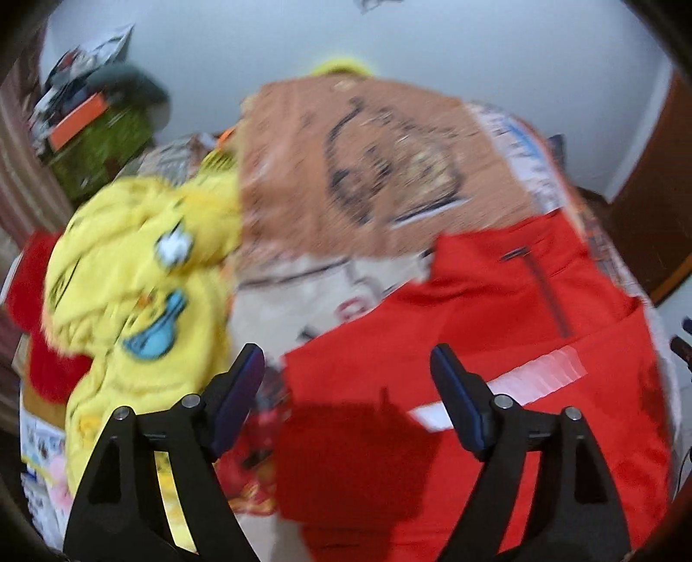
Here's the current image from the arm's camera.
**Is the spot at x=174, y=300 located more distant from the camera compared to the spot at x=200, y=218?**
nope

**From this vantage point, how far off is the spot at x=500, y=350? A rough figure will do.**
21 cm

**Which is nearer to the camera, would you say: the spot at x=498, y=105 or the spot at x=356, y=168?**
the spot at x=356, y=168

